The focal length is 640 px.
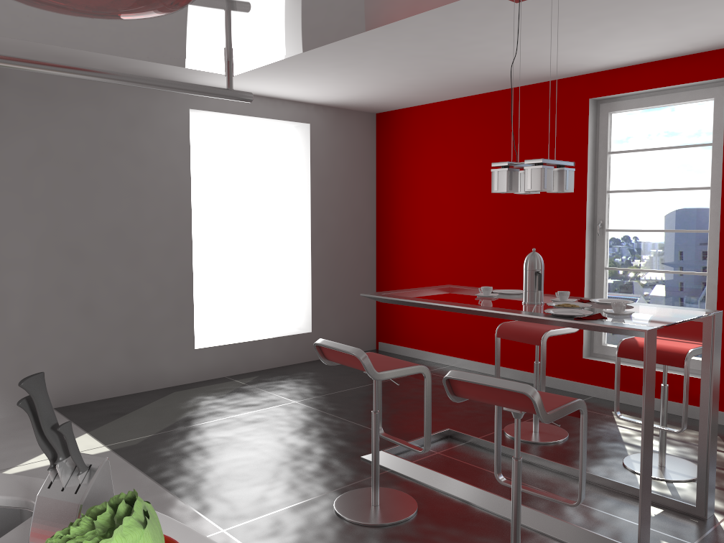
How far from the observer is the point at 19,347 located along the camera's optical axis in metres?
4.71

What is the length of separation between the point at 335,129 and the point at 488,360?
9.16ft

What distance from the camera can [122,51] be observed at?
74 centimetres

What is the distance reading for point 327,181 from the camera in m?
6.55

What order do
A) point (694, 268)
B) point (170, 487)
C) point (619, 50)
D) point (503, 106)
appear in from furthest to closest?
point (503, 106) → point (694, 268) → point (619, 50) → point (170, 487)

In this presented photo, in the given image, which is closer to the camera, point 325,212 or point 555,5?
point 555,5

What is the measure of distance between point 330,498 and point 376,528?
389mm

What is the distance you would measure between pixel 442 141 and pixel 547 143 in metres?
1.17

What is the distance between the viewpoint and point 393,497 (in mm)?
3278

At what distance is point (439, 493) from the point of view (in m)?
3.35

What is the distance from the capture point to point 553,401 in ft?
8.00

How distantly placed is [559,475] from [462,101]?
370cm

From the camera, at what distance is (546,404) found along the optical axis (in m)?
2.40

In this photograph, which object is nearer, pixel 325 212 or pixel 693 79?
pixel 693 79

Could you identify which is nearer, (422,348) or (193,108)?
(193,108)

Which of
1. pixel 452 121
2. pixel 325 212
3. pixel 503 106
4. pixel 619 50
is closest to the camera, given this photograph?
pixel 619 50

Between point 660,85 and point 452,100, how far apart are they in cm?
199

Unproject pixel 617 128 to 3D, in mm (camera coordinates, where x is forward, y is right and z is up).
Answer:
(5062, 2027, 1138)

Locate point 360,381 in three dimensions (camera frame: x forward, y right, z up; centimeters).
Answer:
(569, -2, -98)

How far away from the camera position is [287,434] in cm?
427

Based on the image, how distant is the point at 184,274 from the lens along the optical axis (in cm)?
555

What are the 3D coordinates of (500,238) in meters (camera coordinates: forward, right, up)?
(5.80, 1.27, 0.30)

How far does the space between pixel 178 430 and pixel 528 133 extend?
3724mm
